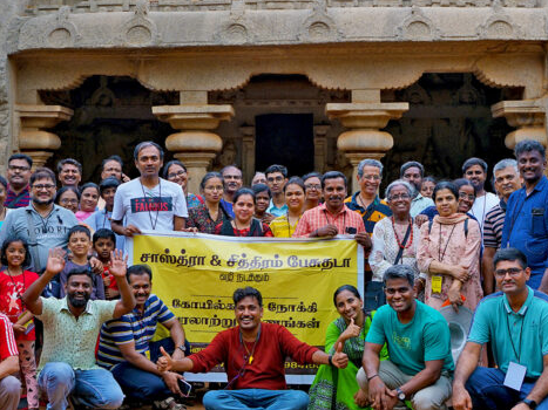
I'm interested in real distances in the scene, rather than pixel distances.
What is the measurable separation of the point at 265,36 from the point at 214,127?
122 centimetres

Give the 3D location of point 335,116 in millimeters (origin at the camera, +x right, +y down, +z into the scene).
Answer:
(666, -974, 10293)

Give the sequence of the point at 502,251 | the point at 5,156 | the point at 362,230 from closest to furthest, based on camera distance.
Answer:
1. the point at 502,251
2. the point at 362,230
3. the point at 5,156

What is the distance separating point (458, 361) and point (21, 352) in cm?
277

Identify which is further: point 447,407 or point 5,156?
point 5,156

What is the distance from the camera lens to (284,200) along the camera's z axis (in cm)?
816

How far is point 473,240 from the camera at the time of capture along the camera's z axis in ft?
19.8

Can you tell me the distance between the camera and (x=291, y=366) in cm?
653

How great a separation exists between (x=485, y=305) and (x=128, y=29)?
19.3 feet

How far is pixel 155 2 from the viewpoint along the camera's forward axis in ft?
33.3

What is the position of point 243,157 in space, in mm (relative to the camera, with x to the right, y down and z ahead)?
(-428, -666, 13063)

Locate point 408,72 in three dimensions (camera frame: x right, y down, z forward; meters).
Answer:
(1.44, -1.42, 10.02)

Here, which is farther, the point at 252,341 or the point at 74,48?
the point at 74,48

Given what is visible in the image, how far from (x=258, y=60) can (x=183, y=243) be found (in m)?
3.90

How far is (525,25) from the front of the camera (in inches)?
376

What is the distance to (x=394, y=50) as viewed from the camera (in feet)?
32.6

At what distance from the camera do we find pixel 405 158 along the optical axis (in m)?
13.2

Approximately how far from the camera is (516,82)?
991 centimetres

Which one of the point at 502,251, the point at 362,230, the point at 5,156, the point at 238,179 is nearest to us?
the point at 502,251

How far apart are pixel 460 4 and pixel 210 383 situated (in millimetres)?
5343

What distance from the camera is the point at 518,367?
200 inches

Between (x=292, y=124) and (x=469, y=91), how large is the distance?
247 centimetres

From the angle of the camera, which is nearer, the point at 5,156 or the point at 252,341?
the point at 252,341
